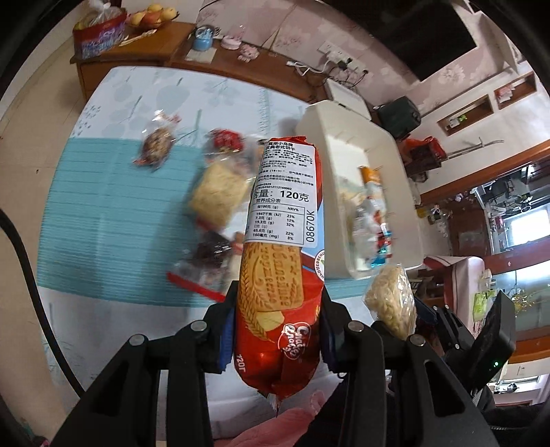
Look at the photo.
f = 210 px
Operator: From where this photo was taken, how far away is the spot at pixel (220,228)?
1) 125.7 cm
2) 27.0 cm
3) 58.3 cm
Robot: 2
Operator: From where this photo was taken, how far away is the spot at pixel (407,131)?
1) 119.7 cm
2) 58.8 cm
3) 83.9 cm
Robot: 1
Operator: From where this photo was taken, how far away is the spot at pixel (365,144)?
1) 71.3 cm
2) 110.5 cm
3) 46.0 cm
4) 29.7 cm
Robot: 3
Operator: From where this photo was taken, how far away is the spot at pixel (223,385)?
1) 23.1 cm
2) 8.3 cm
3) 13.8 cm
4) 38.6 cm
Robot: 1
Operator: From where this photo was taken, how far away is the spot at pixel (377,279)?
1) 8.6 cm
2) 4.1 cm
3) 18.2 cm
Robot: 3
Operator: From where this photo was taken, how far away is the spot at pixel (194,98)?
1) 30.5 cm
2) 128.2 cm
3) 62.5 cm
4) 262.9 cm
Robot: 1
